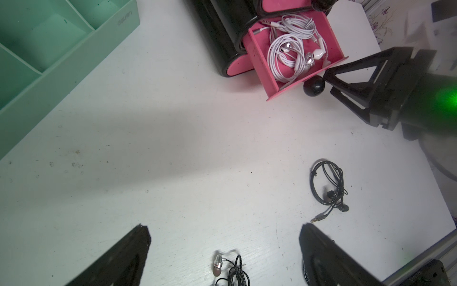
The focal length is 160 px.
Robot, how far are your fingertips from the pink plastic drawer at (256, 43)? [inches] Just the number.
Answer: 8.2
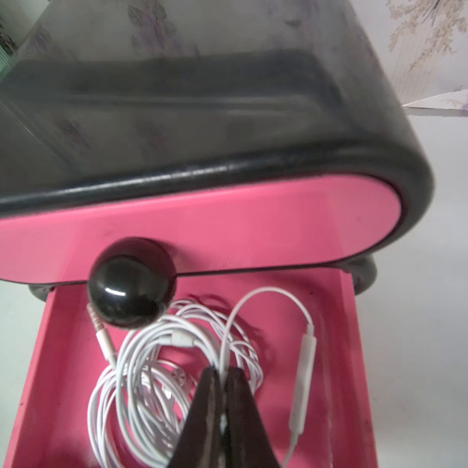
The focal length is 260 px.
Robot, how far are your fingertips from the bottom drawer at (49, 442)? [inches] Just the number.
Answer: 4.7
